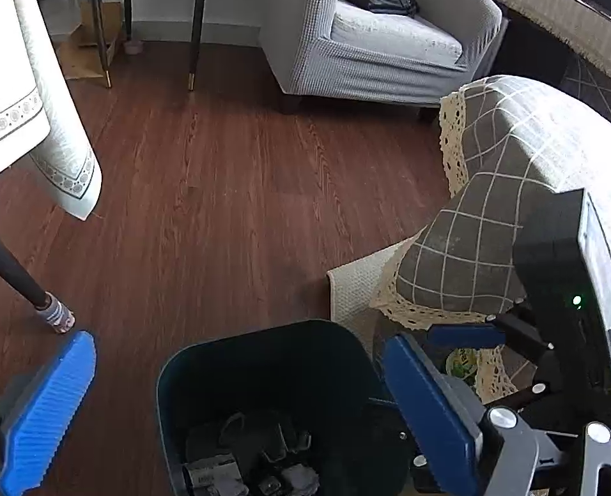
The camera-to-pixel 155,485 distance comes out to 49.3 cm.
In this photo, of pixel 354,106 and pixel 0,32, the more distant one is pixel 354,106.
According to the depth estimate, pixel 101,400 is 55.3 cm from the camera.
